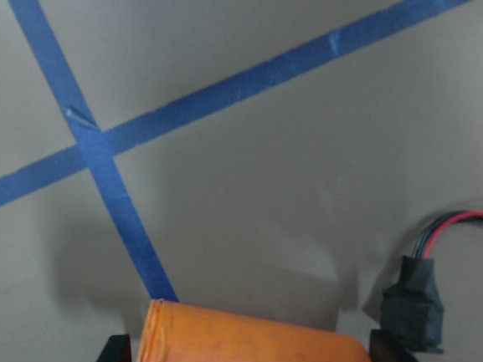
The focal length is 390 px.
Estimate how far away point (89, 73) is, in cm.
14.6
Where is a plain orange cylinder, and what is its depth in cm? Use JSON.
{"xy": [202, 354], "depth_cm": 12.1}
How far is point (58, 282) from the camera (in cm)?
15.8
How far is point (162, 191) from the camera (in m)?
0.155
